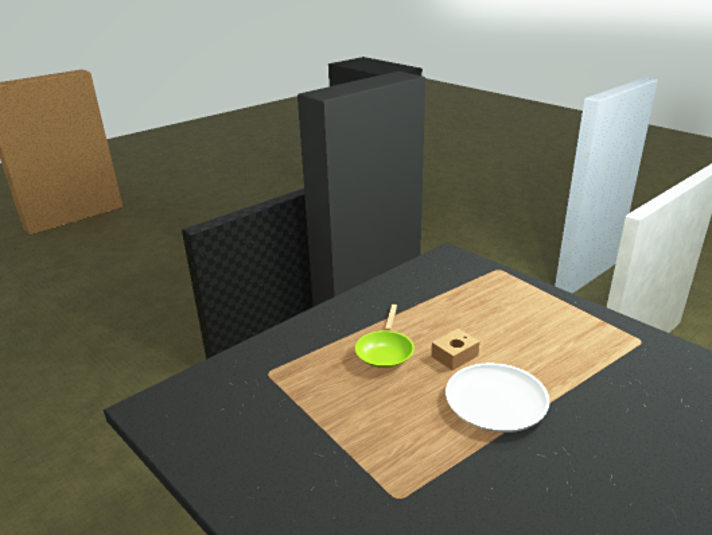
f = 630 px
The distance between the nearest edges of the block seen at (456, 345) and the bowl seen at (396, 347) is 3 centimetres.
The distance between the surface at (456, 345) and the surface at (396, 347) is 11 centimetres.
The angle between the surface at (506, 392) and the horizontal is 0°.
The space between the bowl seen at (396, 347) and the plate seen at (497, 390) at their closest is 9 centimetres.
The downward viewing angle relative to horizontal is 29°.
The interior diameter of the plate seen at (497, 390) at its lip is 16 centimetres.
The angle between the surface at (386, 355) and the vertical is 89°.
